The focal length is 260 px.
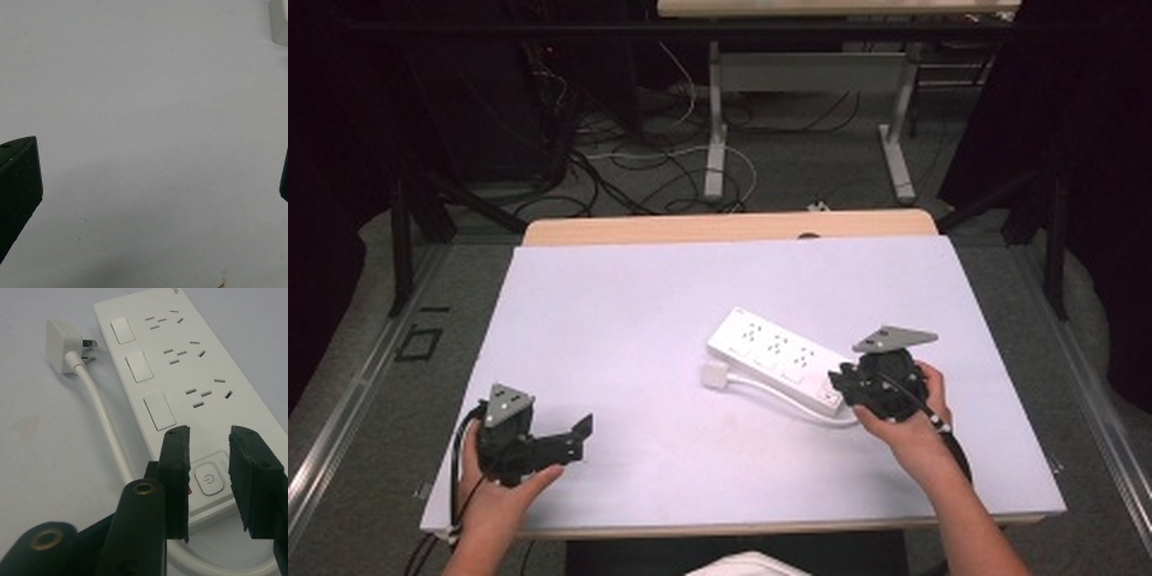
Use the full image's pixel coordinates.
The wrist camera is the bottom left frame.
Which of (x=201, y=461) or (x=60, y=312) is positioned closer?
(x=201, y=461)

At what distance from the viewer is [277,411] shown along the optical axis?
0.191 meters

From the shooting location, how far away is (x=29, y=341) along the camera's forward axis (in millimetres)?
268

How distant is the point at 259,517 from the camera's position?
6.7 cm

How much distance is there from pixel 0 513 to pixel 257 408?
0.181 m

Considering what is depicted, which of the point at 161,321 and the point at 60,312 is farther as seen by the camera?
the point at 60,312

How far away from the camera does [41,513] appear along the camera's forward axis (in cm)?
17.9

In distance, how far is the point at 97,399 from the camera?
0.183 meters

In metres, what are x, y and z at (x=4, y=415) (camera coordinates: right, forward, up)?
(-0.108, 0.224, 0.013)

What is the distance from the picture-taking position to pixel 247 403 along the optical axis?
0.170 meters

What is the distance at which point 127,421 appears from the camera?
0.674ft

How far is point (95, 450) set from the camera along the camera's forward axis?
197 millimetres

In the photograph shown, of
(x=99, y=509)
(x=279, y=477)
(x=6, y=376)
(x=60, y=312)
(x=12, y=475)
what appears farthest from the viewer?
(x=60, y=312)

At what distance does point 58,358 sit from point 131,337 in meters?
0.061

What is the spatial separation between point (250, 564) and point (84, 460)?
0.419 ft

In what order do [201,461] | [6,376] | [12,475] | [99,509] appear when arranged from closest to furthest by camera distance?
[201,461]
[99,509]
[12,475]
[6,376]

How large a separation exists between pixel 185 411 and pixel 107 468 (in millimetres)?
67

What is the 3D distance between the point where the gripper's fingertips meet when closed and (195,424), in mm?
60

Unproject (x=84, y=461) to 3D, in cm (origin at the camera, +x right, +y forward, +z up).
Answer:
(-4.1, 19.4, -2.1)

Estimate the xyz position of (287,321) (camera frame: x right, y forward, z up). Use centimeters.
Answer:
(14.3, 24.1, 11.2)

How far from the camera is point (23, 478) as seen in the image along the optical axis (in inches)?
7.61

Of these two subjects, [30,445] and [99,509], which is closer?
[99,509]

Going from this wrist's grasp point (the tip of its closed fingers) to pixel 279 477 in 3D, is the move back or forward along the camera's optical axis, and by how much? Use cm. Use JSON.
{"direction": "back", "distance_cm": 4.6}

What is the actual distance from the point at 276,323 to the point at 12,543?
282mm

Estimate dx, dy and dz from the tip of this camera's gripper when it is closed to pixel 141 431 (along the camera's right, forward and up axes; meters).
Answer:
(-0.029, 0.063, 0.007)

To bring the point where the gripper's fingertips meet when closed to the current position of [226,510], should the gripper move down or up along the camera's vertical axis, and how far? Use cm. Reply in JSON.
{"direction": "down", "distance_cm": 3.7}

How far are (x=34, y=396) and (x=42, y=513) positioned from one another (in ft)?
0.325
